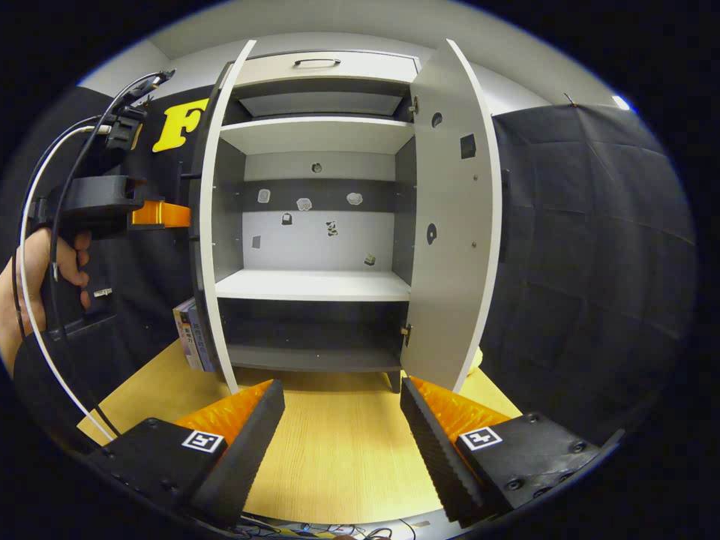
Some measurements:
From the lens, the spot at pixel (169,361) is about 50.9 cm away.
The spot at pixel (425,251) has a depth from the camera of 40.7 cm.
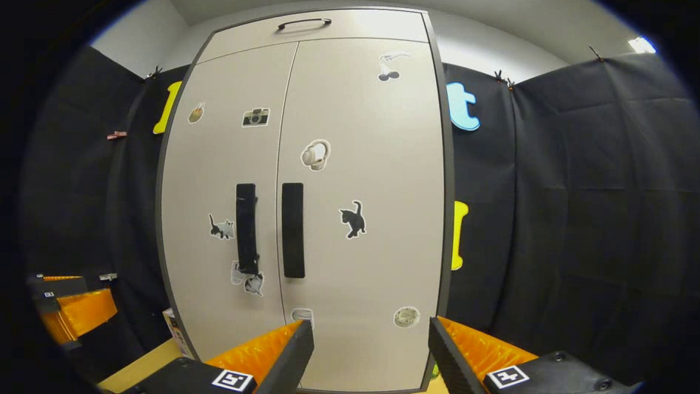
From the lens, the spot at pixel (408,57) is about 34.0 cm away.
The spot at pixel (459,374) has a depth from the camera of 6.7 cm.
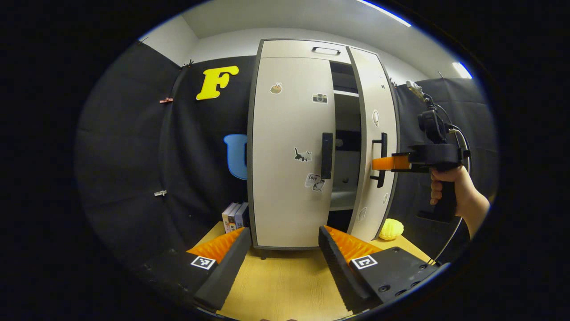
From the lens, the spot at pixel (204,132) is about 79.2 cm away.
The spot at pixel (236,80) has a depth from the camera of 76.0 cm.
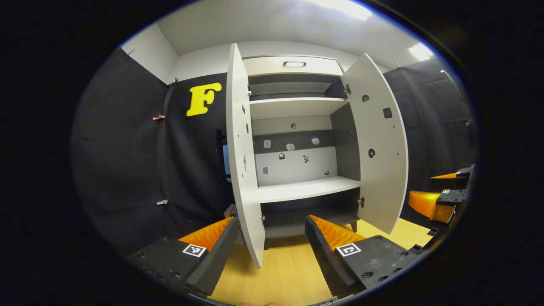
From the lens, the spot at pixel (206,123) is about 81.2 cm away.
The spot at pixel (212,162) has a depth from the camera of 80.9 cm.
